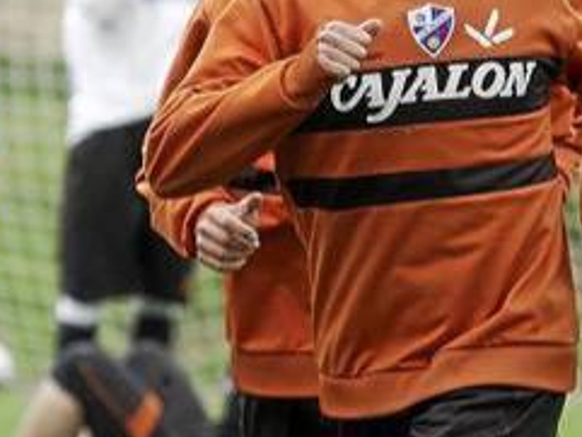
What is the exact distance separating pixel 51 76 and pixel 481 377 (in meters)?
23.9

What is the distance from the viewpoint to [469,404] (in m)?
13.0

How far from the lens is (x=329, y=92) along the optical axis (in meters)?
13.1

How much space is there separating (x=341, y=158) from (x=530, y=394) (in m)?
0.57

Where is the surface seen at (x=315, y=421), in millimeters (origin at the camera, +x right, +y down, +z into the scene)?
(50, 417, 14455)

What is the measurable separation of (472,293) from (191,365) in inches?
853

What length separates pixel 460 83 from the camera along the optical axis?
1316cm

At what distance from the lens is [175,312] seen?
26.6 m

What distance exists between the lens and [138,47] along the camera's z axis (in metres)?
26.3

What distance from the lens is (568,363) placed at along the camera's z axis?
1329 centimetres

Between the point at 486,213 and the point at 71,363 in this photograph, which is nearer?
the point at 486,213

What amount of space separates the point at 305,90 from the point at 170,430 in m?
10.6

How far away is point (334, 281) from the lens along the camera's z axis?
43.7ft

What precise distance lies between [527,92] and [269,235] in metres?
1.42

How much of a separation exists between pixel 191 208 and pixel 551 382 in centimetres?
132

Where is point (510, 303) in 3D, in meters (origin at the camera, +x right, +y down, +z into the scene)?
(0.41, 0.16, 13.11)

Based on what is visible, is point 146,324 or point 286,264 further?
point 146,324

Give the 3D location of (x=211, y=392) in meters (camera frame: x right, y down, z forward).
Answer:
(-0.38, 0.82, 33.23)

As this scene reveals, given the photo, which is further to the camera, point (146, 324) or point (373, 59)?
point (146, 324)

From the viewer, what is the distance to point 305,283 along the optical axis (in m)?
14.6

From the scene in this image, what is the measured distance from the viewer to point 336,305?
1333 centimetres
